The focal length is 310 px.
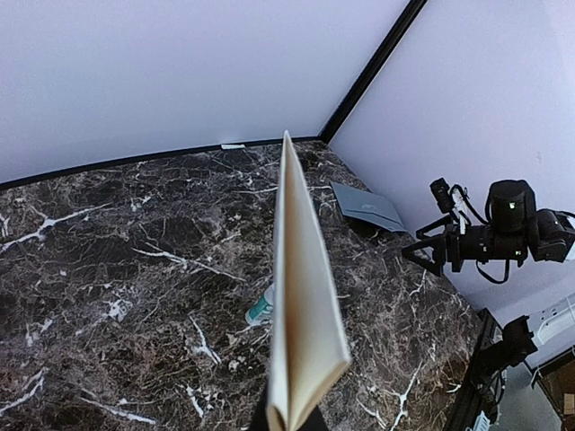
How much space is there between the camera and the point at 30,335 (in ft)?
0.816

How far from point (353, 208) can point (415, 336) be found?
32.9cm

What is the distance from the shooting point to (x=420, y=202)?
81.7 cm

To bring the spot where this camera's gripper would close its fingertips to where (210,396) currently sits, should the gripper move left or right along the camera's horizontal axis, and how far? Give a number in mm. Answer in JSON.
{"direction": "left", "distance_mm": 22}

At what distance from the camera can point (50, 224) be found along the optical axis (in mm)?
346

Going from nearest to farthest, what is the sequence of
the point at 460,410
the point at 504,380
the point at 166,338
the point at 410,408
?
the point at 166,338
the point at 410,408
the point at 460,410
the point at 504,380

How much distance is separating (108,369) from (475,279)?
879 millimetres

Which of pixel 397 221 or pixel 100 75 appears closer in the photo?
pixel 100 75

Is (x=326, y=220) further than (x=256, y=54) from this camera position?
Yes

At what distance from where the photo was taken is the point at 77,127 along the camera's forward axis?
0.397m

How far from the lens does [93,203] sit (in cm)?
40.5

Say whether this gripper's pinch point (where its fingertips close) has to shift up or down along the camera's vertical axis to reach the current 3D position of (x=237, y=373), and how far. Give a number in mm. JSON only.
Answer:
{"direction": "down", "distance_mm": 140}

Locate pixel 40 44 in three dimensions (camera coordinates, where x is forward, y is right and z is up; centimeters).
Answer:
(26.2, -29.9, 21.6)

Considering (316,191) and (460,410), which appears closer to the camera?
(460,410)

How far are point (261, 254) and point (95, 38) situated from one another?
41.4 centimetres

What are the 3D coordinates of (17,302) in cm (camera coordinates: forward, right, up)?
(26.1, -30.8, -10.0)

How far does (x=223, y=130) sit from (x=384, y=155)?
48.0cm

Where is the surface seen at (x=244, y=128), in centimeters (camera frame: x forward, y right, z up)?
(69.0, -8.1, 20.3)

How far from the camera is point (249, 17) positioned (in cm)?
45.0

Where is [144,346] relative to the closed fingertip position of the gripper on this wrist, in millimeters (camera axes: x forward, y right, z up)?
(223, -161, -97)

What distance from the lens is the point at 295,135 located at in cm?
86.1

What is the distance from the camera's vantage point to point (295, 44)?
1.873 ft

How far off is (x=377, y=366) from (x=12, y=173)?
66.2cm

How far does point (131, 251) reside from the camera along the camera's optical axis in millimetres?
390

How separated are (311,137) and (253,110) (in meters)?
0.296

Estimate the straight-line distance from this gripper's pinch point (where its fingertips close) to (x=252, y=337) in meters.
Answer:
0.321

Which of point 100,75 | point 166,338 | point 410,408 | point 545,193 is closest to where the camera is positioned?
point 166,338
